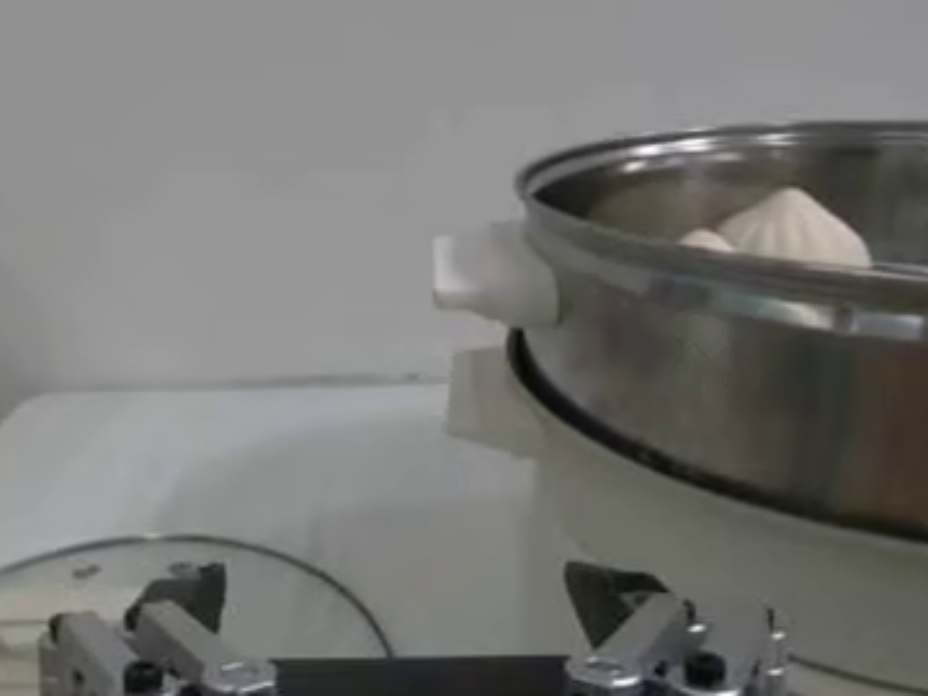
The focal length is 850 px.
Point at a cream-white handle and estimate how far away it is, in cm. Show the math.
Location: (491, 277)
Edge pixels: (434, 274), (552, 274)
Size in pixels = 552 − 434 = 118 px
True size ≈ 4.6 cm
Depth = focal length × true size ÷ size in pixels = 850 × 4.6 ÷ 118 = 33.1 cm
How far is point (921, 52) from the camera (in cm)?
58.1
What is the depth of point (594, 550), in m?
0.32
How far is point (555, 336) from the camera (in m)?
0.31
